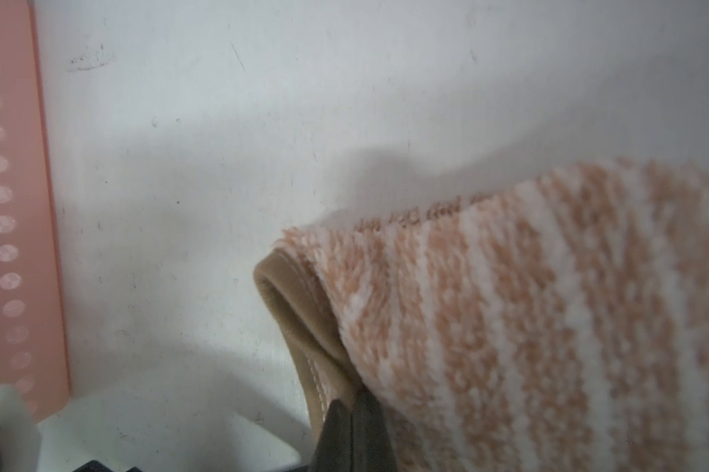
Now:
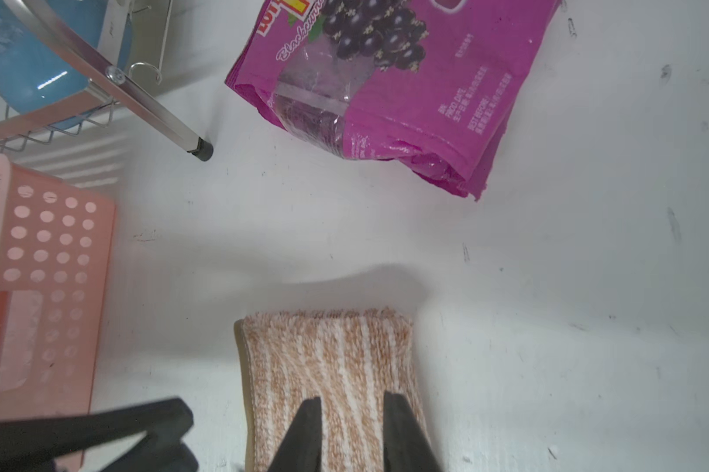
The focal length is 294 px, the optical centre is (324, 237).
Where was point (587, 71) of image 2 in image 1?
out of view
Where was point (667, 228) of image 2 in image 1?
out of view
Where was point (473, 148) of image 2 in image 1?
out of view
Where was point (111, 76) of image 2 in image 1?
out of view
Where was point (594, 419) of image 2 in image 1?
out of view
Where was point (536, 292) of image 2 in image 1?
out of view
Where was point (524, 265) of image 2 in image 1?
out of view
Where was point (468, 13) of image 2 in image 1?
out of view
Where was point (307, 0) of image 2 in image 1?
out of view
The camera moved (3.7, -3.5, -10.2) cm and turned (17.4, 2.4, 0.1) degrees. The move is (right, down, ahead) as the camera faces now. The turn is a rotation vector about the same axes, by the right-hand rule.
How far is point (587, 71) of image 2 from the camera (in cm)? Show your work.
In image 1: out of view, so can't triangulate
Estimated depth ≈ 16.7 cm
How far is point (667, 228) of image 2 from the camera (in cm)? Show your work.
In image 1: out of view, so can't triangulate
Estimated depth ≈ 14.6 cm
